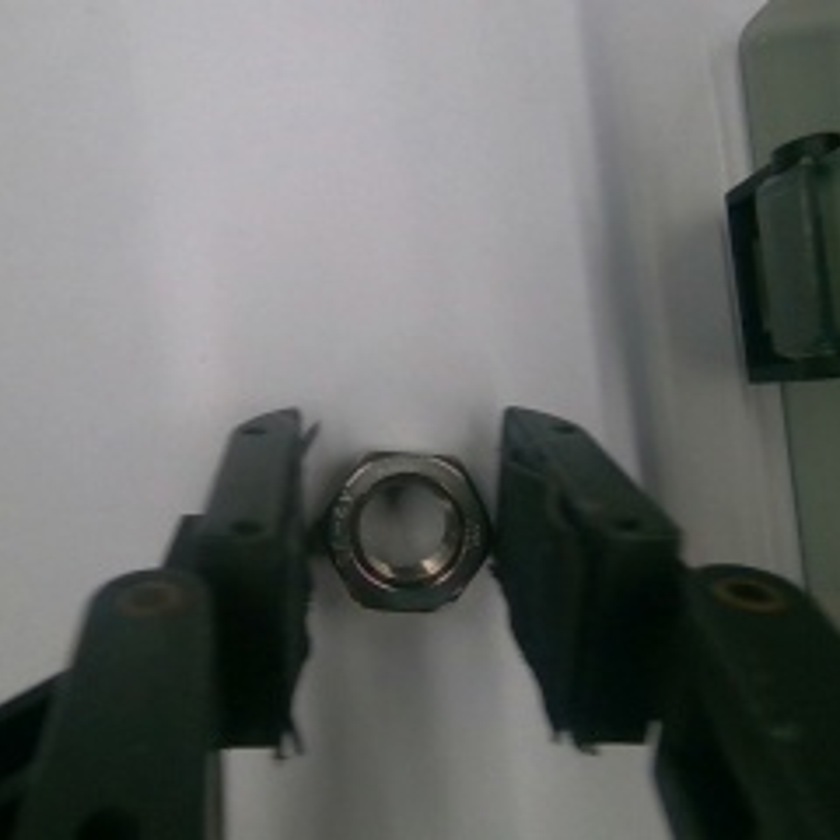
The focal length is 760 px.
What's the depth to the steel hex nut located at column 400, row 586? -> 0.099 meters
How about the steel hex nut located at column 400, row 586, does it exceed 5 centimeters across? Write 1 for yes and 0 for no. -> 0
